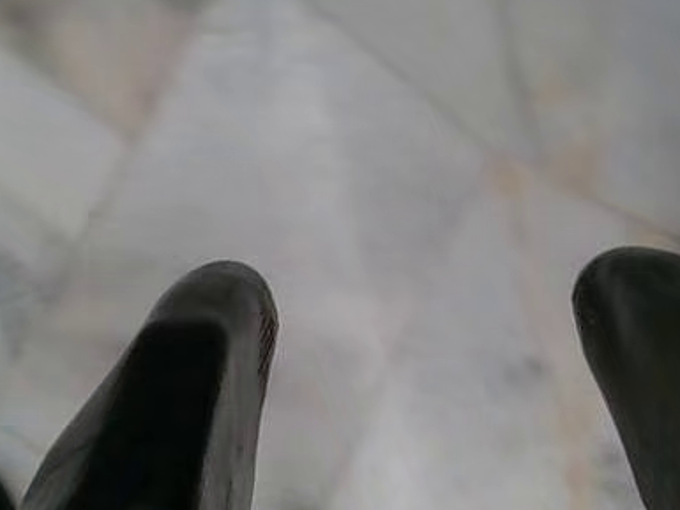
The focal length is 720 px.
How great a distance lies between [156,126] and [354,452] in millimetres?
372

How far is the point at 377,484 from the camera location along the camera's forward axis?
66.8 cm

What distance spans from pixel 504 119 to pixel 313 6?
22.0cm

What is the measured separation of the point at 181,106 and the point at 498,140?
0.316m

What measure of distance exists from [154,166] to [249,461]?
0.656 m

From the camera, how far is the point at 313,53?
2.330 ft

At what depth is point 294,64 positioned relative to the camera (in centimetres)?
70.9

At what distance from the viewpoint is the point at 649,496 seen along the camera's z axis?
81 millimetres

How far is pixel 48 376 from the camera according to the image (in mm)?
673

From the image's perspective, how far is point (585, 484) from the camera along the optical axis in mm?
671

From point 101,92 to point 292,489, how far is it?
0.439m

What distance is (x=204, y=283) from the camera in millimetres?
89

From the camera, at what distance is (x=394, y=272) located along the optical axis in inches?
27.06

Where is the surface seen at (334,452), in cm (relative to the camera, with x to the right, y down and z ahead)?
(-0.5, 18.6, 66.8)

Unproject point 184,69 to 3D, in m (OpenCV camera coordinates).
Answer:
(-0.156, -0.186, 0.718)

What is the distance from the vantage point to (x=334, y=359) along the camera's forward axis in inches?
26.66

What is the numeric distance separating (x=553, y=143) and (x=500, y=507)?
1.172 ft

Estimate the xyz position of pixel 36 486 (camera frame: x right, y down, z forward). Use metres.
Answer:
(-0.026, 0.020, 0.060)
